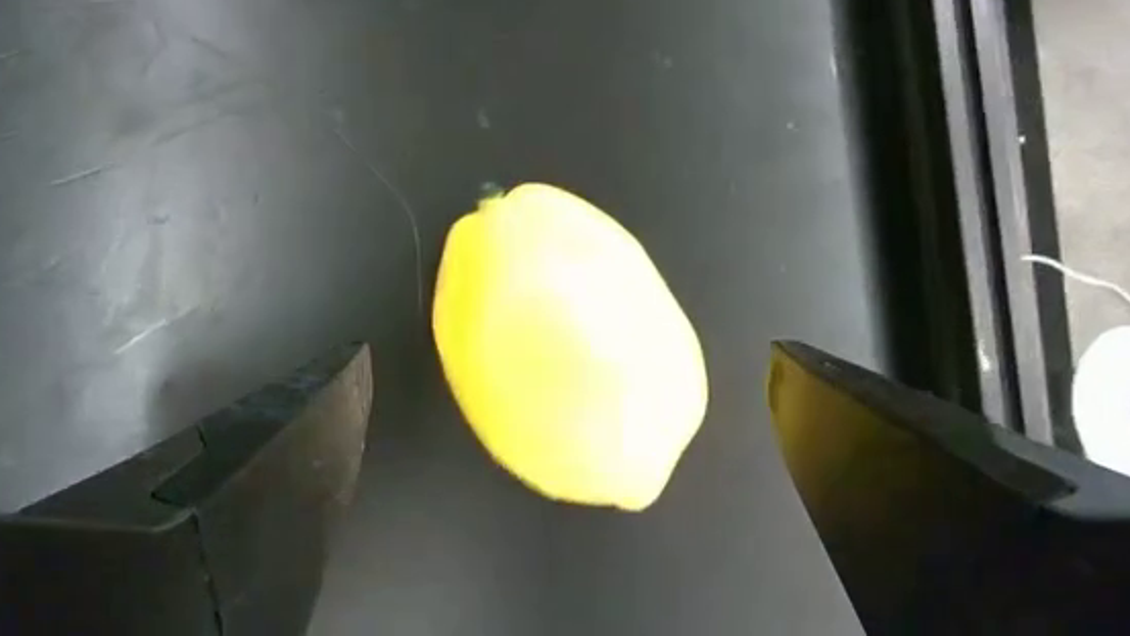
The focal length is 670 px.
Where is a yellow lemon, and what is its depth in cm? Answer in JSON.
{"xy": [567, 375], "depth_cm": 12.6}
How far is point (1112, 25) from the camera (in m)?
1.359
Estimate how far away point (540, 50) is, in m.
0.173
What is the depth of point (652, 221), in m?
0.177
